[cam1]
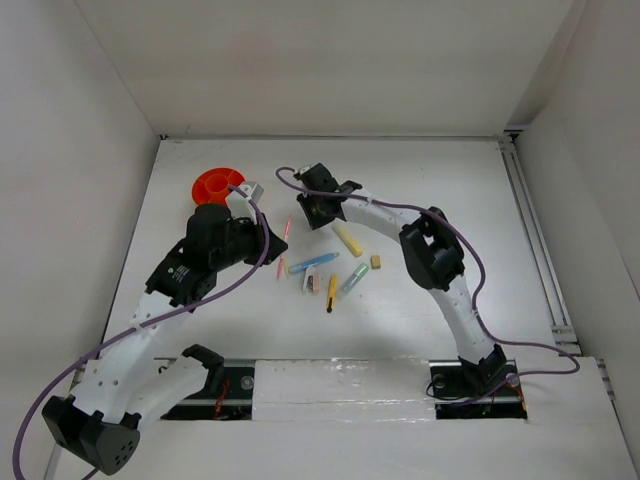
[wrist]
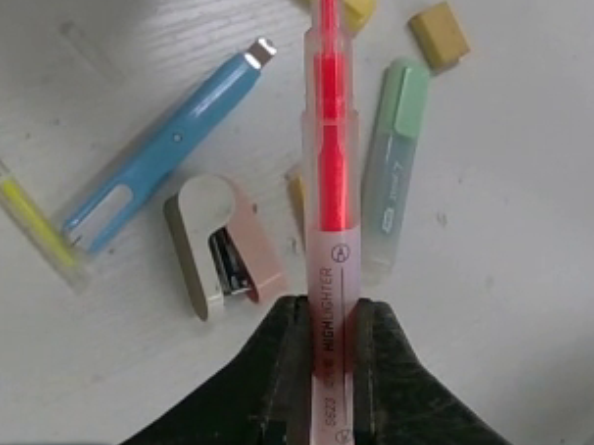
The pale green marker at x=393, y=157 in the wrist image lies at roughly 40.5 cm from the camera.
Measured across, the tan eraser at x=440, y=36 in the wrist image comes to 2.7 cm.
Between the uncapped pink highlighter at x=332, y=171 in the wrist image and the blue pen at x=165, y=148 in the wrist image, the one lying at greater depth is the blue pen.
